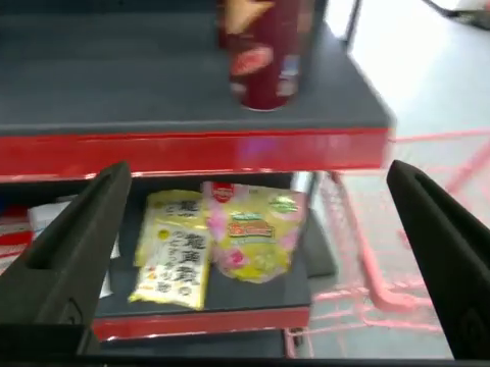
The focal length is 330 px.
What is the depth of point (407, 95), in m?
2.313
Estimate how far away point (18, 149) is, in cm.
29.2
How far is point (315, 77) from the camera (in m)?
0.358
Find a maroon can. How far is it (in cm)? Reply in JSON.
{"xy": [260, 20], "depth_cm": 25.8}
